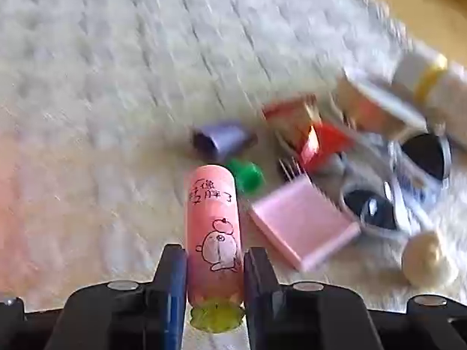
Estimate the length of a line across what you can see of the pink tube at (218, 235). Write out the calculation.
Actual span: about 1.4 cm
Edge pixels: (186, 236), (240, 235)
Span in the image = sqrt((240 - 186)^2 + (236 - 235)^2) = 54 px
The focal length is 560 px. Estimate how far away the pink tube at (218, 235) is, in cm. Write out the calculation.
Depth = focal length * actual span / span in the image = 560 * 1.4 / 54 = 14.5 cm
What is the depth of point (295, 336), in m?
0.092
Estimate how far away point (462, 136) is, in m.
0.356
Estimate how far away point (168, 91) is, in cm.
37.7
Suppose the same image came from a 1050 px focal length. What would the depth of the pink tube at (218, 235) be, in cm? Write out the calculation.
Depth = focal length * actual span / span in the image = 1050 * 1.4 / 54 = 27.2 cm
